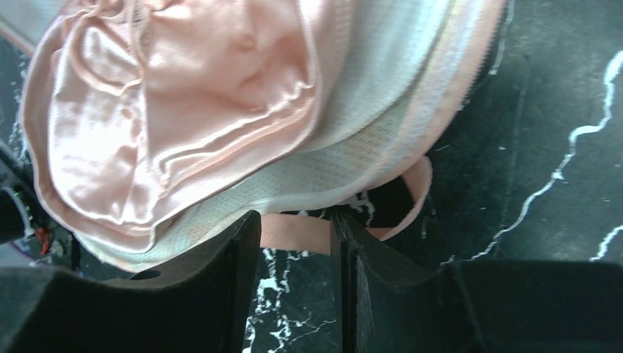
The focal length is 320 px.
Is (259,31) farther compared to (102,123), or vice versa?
(102,123)

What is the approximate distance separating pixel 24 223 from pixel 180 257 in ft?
1.309

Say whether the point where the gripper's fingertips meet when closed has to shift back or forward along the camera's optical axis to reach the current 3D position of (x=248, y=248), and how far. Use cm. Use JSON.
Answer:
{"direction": "back", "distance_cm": 3.7}

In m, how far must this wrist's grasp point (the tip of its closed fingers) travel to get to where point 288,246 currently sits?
0.025

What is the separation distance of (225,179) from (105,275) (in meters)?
0.273

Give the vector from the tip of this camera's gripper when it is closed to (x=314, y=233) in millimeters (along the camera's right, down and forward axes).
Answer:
(10, 10, 14)

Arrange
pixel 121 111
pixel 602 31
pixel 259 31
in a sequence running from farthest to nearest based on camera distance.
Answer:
1. pixel 121 111
2. pixel 259 31
3. pixel 602 31

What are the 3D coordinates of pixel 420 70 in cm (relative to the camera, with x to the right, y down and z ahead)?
(3.6, -3.6, 10.4)

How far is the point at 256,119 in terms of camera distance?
0.464ft

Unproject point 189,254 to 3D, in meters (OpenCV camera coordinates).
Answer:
(-0.035, 0.021, 0.090)

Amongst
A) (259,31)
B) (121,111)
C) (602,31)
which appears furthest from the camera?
(121,111)

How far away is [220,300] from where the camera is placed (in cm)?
7.6

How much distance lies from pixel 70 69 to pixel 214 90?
0.335 ft

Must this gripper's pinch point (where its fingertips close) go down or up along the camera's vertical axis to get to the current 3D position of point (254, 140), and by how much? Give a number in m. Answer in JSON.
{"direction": "up", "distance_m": 0.034}

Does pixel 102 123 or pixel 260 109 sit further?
pixel 102 123

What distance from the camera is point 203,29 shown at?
142 mm

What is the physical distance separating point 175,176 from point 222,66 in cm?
6.2

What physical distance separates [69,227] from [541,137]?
269mm

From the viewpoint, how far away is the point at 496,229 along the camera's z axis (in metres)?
0.129

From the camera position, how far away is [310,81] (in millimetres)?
127

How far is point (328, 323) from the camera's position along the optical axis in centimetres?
18.7

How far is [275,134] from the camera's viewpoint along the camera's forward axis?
13.3cm

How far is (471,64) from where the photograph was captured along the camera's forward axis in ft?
0.314

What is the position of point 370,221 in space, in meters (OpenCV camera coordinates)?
(0.029, 0.021, 0.157)

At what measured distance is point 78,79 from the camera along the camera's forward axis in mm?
182

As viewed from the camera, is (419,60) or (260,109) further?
(260,109)

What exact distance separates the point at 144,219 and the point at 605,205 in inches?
8.46
